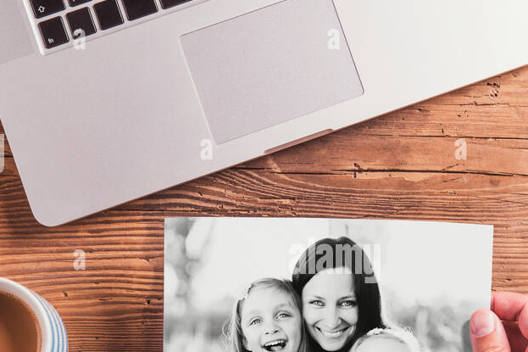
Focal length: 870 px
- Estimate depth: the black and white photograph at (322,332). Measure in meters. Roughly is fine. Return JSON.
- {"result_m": 0.58}
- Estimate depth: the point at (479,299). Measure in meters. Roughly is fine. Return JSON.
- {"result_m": 0.59}
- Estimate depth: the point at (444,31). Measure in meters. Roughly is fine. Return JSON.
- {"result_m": 0.58}
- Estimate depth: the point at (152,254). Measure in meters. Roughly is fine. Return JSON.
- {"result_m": 0.60}
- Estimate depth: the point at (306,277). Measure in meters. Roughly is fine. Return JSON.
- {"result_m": 0.59}
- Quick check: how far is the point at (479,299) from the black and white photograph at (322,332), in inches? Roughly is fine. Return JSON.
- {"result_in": 4}
